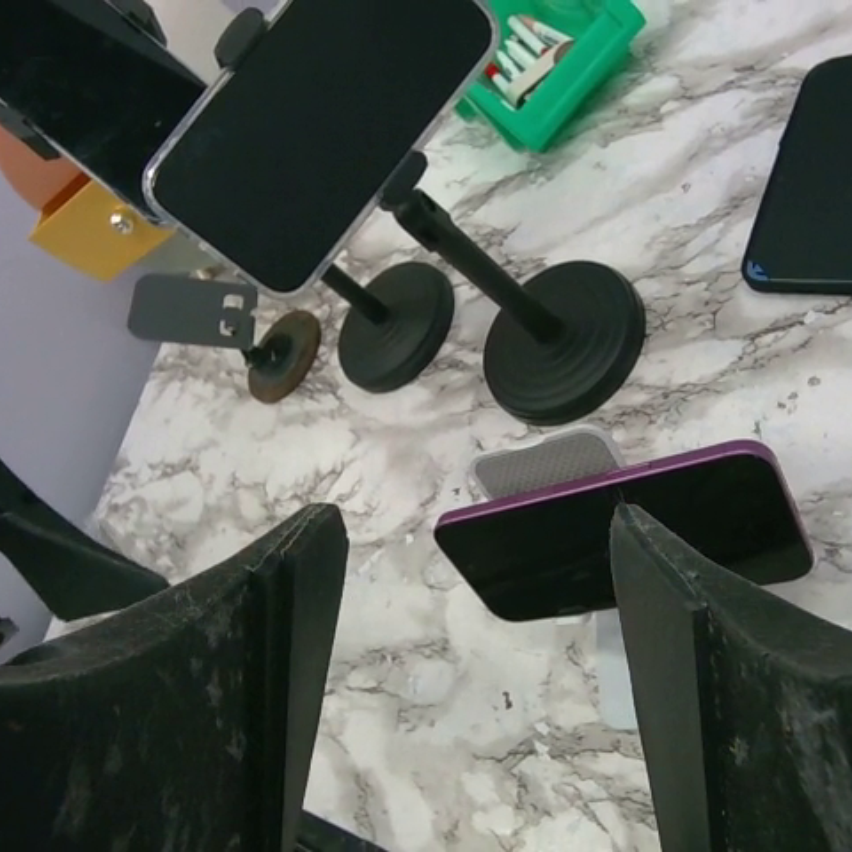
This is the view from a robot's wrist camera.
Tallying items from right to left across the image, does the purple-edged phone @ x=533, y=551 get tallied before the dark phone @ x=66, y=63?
yes

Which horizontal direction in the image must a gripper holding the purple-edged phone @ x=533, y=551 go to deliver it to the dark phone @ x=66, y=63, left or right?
left

